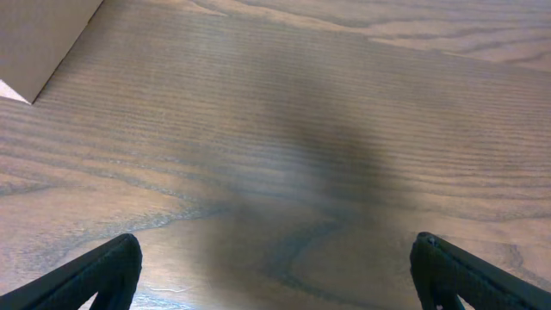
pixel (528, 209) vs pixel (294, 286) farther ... Pixel (528, 209).
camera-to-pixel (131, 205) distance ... 19 cm.
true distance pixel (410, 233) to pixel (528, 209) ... 10 cm.
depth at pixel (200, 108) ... 22 cm.
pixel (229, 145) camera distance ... 21 cm.
